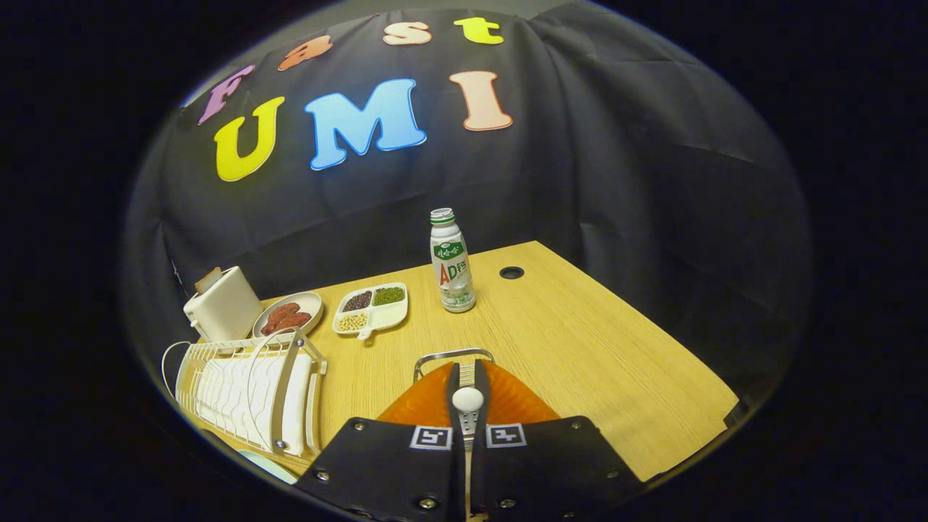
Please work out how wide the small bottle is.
Around 5.2 centimetres, I'd say.

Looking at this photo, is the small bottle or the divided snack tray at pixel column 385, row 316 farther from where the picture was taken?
the divided snack tray

